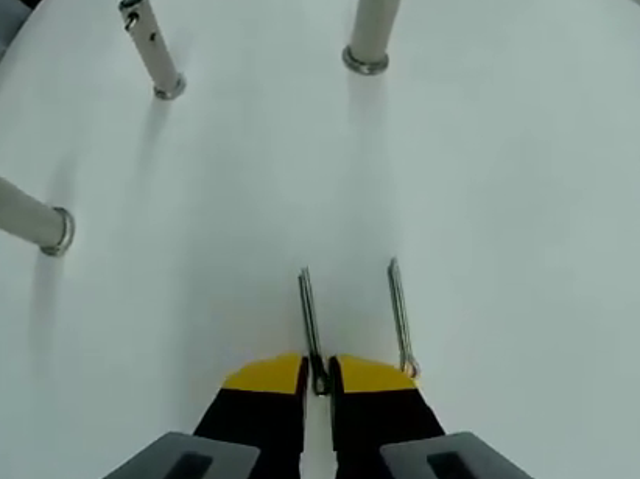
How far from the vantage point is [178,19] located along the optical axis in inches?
6.69

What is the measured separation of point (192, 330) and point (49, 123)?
15.9 cm

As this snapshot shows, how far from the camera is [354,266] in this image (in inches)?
5.41

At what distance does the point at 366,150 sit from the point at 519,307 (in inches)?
4.21

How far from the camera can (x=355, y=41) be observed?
0.150 m

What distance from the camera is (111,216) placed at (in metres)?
0.134

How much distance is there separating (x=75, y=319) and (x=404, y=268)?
0.152m

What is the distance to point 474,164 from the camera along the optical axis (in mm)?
155

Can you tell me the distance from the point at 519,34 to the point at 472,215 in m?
0.178

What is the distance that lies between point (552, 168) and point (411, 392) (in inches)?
6.22

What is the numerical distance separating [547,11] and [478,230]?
0.277 meters

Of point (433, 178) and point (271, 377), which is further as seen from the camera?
point (433, 178)

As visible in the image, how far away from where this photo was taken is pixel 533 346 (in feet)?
0.436

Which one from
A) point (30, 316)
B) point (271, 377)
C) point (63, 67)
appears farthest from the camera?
point (63, 67)

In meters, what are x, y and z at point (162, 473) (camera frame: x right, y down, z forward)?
(-0.029, 0.046, 0.046)

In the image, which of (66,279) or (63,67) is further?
(63,67)

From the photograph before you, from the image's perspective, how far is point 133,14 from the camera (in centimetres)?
9.6

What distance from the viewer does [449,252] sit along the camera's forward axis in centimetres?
14.2

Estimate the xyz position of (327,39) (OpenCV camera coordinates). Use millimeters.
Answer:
(6, -117, 170)

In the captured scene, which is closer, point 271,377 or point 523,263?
point 271,377

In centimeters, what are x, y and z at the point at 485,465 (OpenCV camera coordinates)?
(3.4, 4.6, 4.9)

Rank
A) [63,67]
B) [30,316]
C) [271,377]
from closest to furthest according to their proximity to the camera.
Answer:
[271,377]
[30,316]
[63,67]

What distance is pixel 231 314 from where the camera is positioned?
12.9cm
